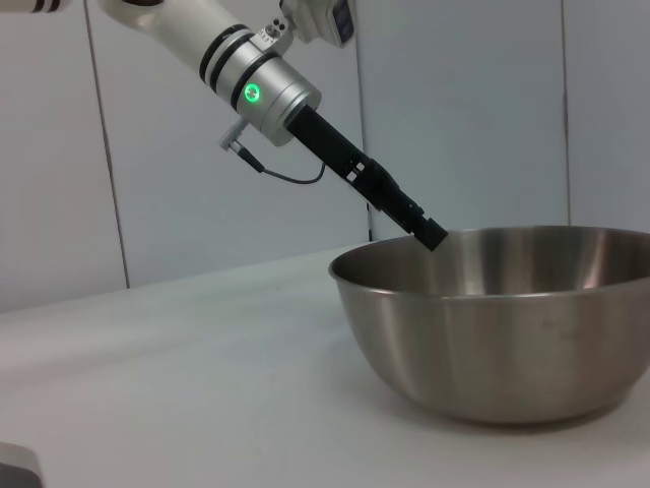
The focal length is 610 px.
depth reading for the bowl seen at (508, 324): 12.1 inches
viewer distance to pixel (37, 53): 29.9 inches
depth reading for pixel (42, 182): 30.8 inches
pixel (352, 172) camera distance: 17.0 inches
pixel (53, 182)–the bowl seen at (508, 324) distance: 26.1 inches
